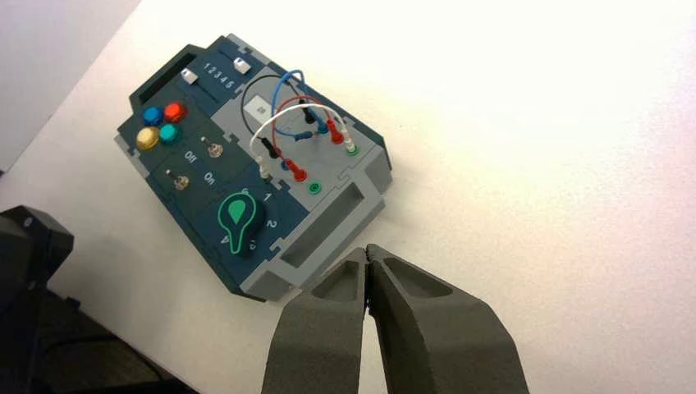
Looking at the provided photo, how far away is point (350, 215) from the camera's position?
1.249 ft

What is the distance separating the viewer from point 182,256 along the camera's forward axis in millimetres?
473

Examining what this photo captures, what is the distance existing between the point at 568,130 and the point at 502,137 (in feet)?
0.230

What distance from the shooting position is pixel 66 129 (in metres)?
0.647

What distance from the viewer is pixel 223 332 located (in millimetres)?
418

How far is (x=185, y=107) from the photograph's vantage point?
457mm

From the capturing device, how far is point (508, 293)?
35.1 cm

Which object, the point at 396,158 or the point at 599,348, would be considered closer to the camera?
the point at 599,348

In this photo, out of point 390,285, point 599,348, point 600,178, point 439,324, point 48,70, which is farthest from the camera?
point 48,70

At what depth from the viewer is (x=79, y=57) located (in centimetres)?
67.5

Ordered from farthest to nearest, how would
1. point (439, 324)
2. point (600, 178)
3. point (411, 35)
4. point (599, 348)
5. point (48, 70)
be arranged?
point (48, 70) > point (411, 35) > point (600, 178) > point (599, 348) > point (439, 324)

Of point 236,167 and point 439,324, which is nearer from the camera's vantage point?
point 439,324

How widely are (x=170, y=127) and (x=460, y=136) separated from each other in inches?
14.33

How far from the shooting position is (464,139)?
432mm

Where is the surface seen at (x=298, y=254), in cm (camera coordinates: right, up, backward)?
(-4.6, -5.8, -36.0)

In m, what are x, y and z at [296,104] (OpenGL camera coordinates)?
(-0.054, 0.111, -0.411)

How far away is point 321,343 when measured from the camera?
7.1cm

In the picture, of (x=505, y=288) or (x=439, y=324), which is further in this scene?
(x=505, y=288)

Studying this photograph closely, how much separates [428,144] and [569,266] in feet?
0.671

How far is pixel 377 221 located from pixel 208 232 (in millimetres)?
190

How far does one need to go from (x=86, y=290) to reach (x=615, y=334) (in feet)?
2.107

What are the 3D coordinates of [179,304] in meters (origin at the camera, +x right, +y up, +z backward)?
(-0.211, -0.137, -0.448)

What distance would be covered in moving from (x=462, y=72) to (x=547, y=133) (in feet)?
0.446
